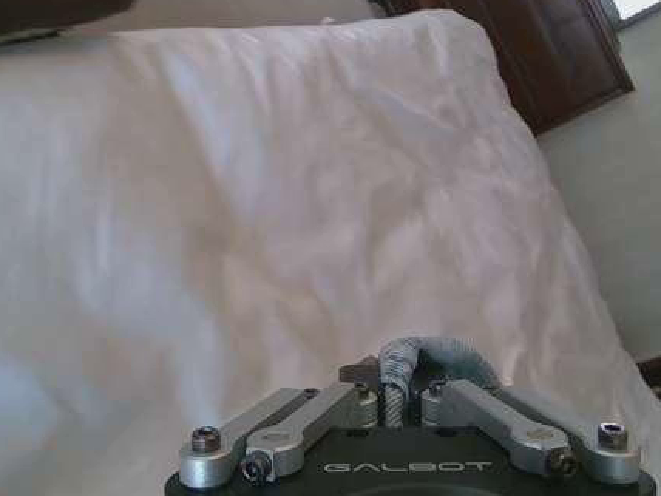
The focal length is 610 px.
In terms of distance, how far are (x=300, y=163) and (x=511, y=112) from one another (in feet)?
3.263

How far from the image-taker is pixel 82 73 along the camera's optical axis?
0.331m

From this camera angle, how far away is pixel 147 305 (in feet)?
1.042

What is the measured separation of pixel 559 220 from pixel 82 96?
3.995ft

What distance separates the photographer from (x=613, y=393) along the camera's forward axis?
1217 millimetres

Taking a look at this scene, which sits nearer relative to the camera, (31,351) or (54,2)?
(31,351)

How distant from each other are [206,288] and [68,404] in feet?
0.345

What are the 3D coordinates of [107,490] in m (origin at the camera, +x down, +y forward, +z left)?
(0.109, 0.279, 0.100)

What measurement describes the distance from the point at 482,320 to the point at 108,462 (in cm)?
50.6

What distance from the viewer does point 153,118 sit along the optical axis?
0.367 meters

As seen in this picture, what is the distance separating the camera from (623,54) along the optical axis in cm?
297.9

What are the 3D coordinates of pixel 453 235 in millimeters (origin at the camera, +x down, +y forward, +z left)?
(-16, 748, -152)

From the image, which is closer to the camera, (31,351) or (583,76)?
(31,351)

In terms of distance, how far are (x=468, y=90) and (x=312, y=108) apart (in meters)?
0.632

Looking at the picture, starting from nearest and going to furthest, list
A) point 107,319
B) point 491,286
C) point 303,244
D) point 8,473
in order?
point 8,473, point 107,319, point 303,244, point 491,286

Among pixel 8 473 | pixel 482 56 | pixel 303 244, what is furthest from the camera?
pixel 482 56

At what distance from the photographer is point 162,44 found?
41.3 centimetres

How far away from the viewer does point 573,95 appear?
2.704 meters

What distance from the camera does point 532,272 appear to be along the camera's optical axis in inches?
37.32

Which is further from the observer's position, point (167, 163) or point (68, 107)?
point (167, 163)

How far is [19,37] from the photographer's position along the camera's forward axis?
31.0 centimetres

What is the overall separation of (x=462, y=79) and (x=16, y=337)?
951mm

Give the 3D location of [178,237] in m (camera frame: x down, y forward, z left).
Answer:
(-0.006, 0.348, 0.086)
